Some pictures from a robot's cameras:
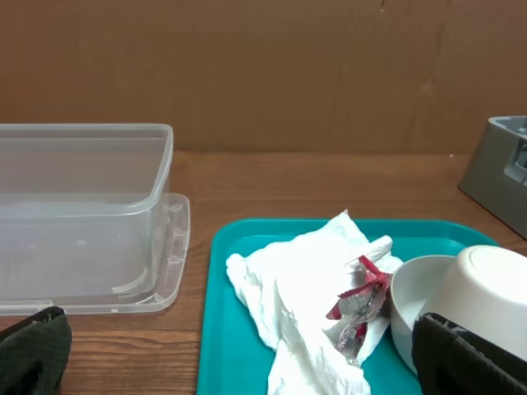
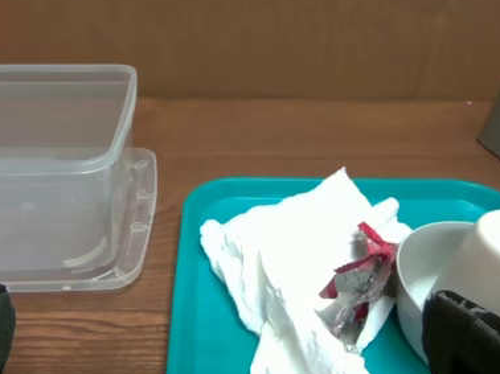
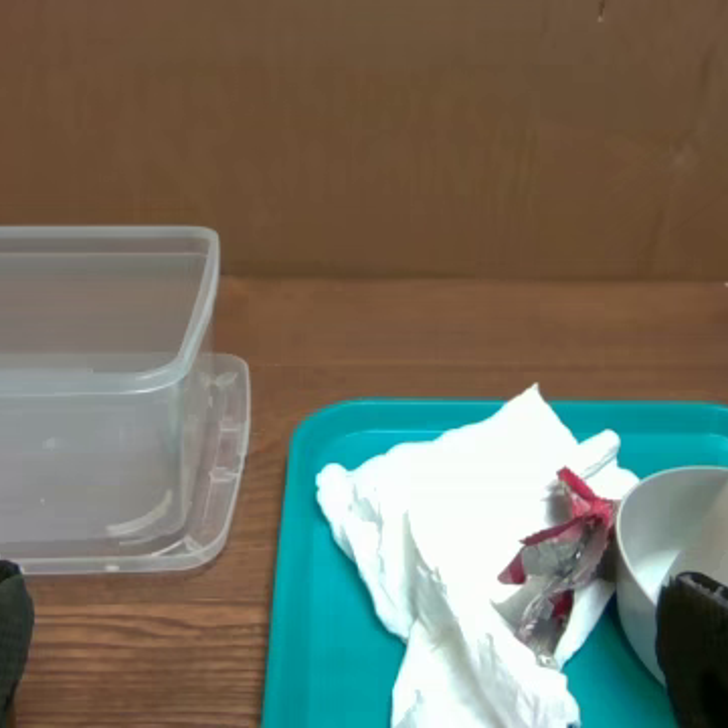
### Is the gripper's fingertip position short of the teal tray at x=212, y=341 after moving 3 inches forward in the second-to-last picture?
yes

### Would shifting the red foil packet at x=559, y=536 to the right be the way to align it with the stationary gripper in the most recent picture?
no

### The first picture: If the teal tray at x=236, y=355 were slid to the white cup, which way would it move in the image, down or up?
up

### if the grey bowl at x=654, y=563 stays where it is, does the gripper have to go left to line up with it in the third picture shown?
no

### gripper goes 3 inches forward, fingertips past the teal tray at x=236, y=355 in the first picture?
no

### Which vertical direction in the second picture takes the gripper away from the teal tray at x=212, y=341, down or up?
up

